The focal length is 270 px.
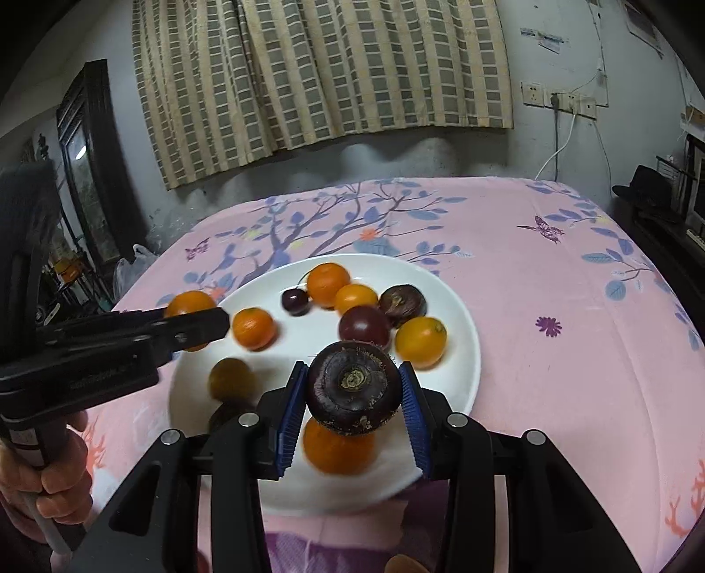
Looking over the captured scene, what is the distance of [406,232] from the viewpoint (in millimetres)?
358

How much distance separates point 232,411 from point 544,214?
0.479m

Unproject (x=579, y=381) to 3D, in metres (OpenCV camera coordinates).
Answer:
(0.174, 0.063, 0.149)

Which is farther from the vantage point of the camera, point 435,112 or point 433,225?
point 435,112

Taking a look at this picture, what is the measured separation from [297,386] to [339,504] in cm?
7.1

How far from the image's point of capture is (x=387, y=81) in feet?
2.043

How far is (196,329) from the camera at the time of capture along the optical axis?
0.124 meters

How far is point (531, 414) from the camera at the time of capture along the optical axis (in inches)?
5.81

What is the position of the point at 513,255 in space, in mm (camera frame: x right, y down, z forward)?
(190, -54, 283)

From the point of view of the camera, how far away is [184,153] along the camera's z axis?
2.699 ft

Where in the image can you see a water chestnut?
[353, 388]

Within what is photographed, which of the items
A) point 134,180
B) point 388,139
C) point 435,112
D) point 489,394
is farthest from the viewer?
point 134,180

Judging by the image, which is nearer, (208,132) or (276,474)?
(276,474)

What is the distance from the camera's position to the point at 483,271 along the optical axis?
27.3cm

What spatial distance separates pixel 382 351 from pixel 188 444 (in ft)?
0.283

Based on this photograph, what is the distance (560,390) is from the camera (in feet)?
0.497

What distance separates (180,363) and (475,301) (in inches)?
11.20

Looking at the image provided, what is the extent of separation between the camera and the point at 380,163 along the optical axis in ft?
2.878
